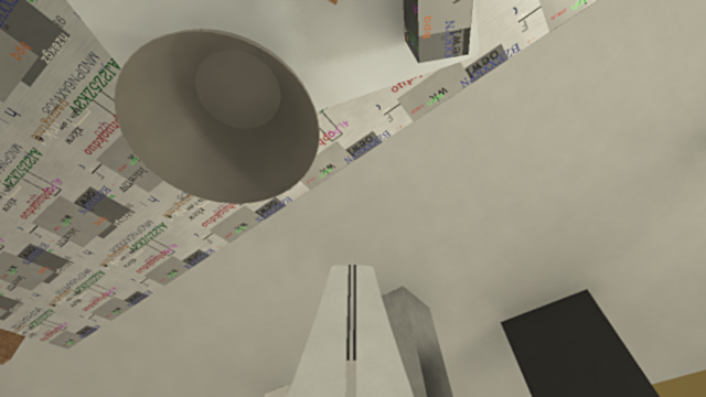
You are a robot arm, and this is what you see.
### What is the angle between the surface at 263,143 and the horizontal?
58°

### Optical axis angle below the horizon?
48°

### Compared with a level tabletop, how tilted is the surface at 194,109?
56°

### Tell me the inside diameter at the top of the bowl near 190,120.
20.1 cm

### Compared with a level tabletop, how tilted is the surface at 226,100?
0°

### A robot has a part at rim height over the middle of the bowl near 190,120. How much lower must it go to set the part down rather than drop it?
9.9 cm

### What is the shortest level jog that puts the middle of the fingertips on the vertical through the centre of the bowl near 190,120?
14.6 cm

